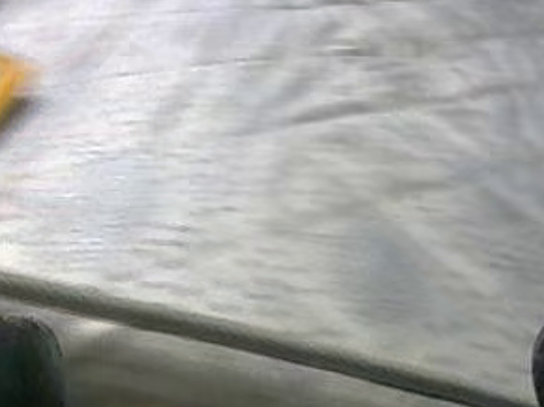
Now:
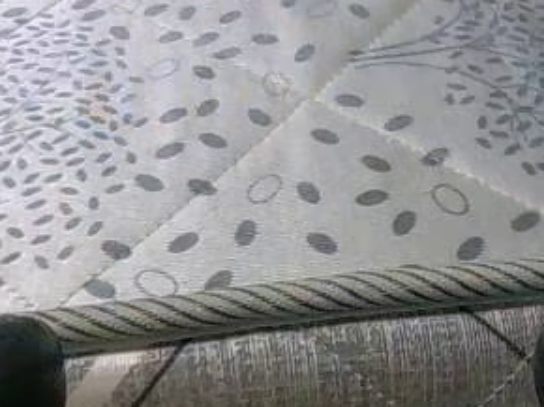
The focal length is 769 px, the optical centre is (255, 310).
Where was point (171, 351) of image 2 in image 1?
[122, 331]
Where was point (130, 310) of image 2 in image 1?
[109, 304]
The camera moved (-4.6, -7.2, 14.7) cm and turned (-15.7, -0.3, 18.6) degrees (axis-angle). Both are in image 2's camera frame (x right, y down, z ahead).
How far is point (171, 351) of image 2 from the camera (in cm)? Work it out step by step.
Match in image 1: (122, 331)
Lens distortion: small
With the camera's turn undone = (122, 331) rotated by (15.7, 0.3, -18.6) degrees = (103, 163)
Parallax in y = 163 − 351 = -188 px
Pixels from centre = 163 − 310 = -147 px
Depth = (focal length × move down − pixels from centre × move ahead) ÷ parallax = (769 × (-7.2) − (-147) × 14.7) ÷ (-188) = (-5536.8 − (-2160.9)) ÷ (-188) = -3375.9 ÷ (-188) = 18.0 cm
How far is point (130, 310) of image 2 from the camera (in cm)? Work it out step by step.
Match in image 1: (109, 304)
Lens distortion: small
With the camera's turn undone = (109, 304) rotated by (15.7, 0.3, -18.6) degrees = (80, 140)
Parallax in y = 140 − 310 = -170 px
Pixels from centre = 140 − 310 = -170 px
Depth = (focal length × move down − pixels from centre × move ahead) ÷ parallax = (769 × (-7.2) − (-170) × 14.7) ÷ (-170) = (-5536.8 − (-2499)) ÷ (-170) = -3037.8 ÷ (-170) = 17.9 cm
